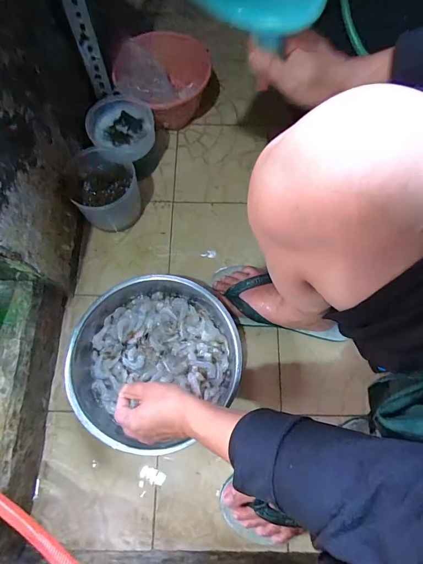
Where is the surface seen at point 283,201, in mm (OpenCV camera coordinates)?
(45, -50, 214)

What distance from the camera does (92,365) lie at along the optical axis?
0.566 m

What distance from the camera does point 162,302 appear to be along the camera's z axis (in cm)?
59.7

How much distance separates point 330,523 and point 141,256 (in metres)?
0.520

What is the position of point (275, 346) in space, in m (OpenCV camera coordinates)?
(0.113, 0.113, 0.603)

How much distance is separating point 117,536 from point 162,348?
28.2 cm

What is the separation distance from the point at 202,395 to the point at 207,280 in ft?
0.691

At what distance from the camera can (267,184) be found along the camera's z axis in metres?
0.226

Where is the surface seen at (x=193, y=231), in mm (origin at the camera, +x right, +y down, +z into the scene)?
(-35, -100, 679)

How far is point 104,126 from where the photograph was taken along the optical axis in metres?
0.676

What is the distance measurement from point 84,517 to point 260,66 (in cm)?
64.9

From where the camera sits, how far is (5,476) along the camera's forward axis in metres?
0.461

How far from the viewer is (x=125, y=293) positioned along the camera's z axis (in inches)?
23.44

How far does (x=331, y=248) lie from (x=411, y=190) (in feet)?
0.170

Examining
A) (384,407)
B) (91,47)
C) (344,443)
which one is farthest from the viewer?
(91,47)

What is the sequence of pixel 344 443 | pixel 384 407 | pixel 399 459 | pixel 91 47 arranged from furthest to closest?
1. pixel 91 47
2. pixel 384 407
3. pixel 344 443
4. pixel 399 459

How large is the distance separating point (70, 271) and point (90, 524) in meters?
0.403

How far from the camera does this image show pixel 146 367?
566 mm

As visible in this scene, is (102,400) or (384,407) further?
(102,400)

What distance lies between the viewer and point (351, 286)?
23.4 centimetres

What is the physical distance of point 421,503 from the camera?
208mm

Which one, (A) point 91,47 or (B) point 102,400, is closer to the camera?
(B) point 102,400
